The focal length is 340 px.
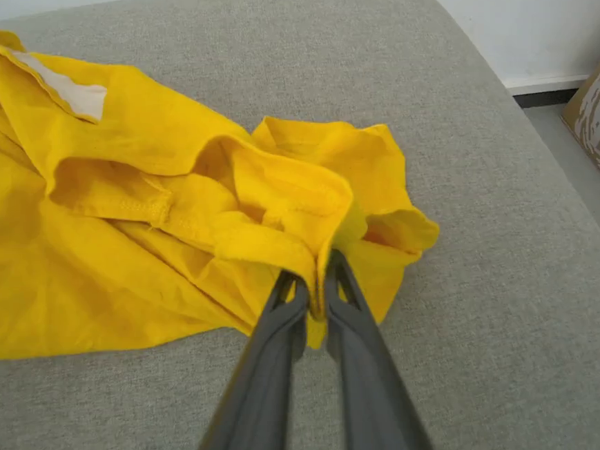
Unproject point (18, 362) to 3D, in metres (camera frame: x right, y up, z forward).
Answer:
(-0.137, -0.067, 0.170)

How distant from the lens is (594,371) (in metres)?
0.17

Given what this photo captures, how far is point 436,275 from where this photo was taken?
18.7 cm

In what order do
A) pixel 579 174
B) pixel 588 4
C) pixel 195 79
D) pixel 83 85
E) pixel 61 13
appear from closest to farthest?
1. pixel 83 85
2. pixel 195 79
3. pixel 61 13
4. pixel 588 4
5. pixel 579 174

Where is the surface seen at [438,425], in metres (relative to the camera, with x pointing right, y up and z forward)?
(0.065, -0.094, 0.157)

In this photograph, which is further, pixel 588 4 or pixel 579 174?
pixel 579 174

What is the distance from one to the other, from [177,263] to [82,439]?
0.09 meters

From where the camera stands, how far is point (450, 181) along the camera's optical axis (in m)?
0.22

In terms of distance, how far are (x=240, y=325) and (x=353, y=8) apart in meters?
0.32

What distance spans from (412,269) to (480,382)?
0.06 metres

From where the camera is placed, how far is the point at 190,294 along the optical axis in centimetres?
16.3

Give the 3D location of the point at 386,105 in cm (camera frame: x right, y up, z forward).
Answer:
(6.5, 8.9, 25.1)

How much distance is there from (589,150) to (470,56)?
0.57 metres

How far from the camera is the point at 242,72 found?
0.880 feet

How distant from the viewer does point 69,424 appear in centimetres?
15.9

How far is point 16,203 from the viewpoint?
0.16 meters

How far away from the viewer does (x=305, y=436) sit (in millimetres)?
156

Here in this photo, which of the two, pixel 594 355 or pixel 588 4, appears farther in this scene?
pixel 588 4

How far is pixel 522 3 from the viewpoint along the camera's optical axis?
51.6cm

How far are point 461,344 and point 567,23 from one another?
687 millimetres

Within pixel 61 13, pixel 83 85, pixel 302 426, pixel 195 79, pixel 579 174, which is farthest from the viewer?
pixel 579 174

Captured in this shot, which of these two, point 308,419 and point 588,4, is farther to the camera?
point 588,4

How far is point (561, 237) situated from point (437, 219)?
0.08 m
